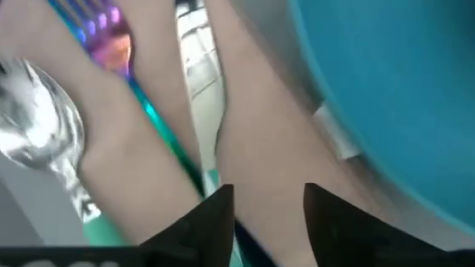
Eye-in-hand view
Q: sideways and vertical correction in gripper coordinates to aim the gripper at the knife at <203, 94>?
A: 0.030 m to the left, 0.036 m up
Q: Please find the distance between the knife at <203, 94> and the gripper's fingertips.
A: 0.055 m
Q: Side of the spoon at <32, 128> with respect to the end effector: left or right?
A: left
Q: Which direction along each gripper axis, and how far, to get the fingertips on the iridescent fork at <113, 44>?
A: 0.073 m to the left, 0.057 m up, 0.039 m forward
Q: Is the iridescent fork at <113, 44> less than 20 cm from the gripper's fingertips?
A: yes
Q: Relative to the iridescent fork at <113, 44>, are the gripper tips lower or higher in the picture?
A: lower
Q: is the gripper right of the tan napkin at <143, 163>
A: yes
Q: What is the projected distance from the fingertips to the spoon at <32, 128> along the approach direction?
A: 0.023 m
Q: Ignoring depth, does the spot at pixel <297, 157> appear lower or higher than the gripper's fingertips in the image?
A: higher
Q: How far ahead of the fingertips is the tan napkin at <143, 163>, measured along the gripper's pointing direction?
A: 0.023 m
